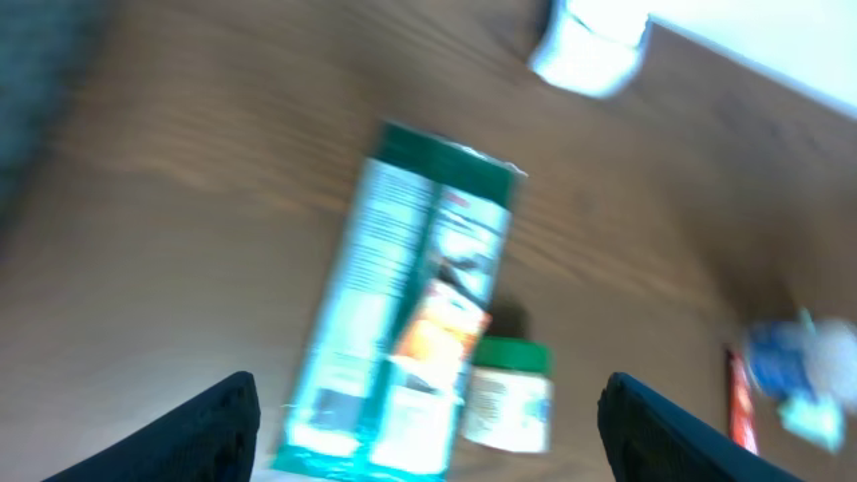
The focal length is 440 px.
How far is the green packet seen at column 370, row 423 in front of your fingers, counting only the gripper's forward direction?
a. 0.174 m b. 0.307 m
a
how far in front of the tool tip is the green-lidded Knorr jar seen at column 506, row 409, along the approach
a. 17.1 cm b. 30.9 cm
a
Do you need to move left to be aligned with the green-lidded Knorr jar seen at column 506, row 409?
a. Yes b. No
b
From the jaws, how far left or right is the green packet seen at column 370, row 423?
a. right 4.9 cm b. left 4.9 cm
b
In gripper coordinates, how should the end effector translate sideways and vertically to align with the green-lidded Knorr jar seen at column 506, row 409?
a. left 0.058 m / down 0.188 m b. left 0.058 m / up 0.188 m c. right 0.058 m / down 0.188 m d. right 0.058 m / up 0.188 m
c
